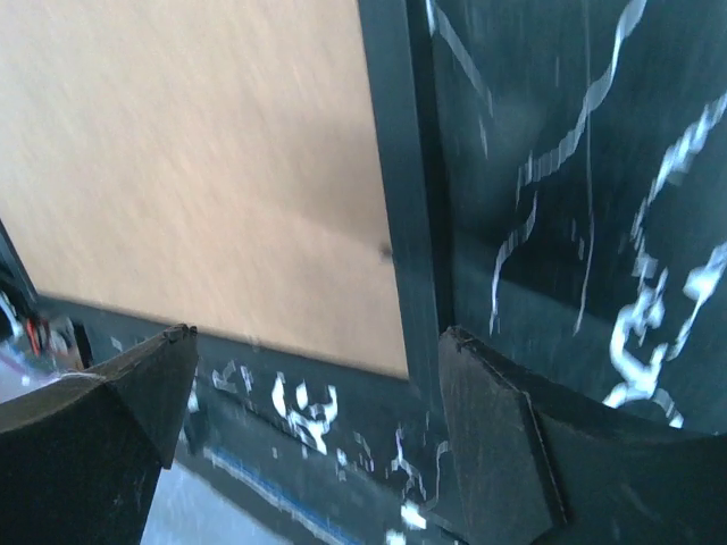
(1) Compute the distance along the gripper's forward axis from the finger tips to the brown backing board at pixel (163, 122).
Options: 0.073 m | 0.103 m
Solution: 0.103 m
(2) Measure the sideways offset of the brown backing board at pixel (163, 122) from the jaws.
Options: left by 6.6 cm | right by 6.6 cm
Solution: left by 6.6 cm
